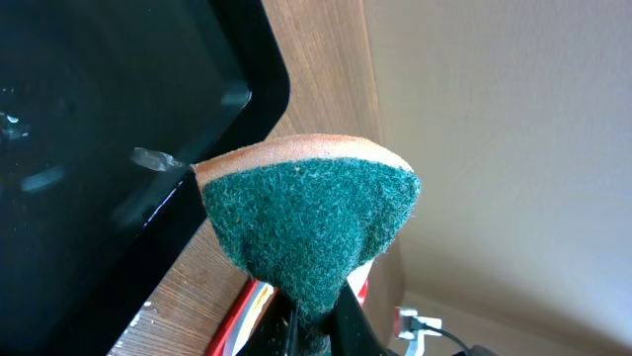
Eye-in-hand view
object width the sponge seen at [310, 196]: 4.5 centimetres
